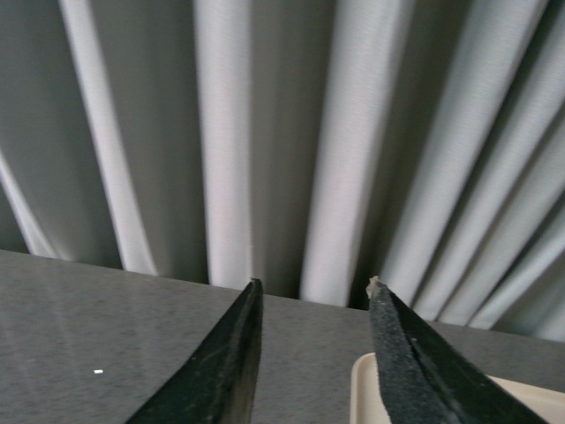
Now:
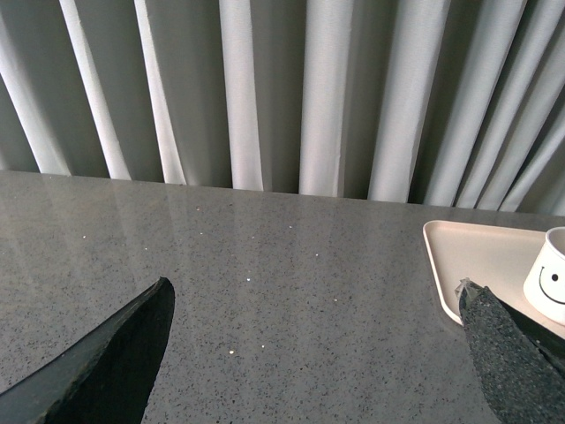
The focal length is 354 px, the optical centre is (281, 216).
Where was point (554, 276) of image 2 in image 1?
out of view
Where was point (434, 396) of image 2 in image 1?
out of view
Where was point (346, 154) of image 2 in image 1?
[264, 239]
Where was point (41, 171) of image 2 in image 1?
out of view
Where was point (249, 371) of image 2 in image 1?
out of view
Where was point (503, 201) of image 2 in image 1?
[474, 316]
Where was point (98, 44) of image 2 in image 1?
out of view
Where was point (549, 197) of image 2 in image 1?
[535, 312]
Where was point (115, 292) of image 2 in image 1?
out of view
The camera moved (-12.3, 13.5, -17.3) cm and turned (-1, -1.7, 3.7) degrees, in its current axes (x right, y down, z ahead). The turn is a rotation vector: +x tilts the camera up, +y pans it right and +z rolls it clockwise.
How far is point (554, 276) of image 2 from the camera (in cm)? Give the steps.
Same point in image 1: out of view, so can't triangulate
Estimated depth ≈ 39.1 cm
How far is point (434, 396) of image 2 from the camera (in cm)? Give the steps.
Same point in image 1: out of view, so can't triangulate
Estimated depth ≈ 33.0 cm
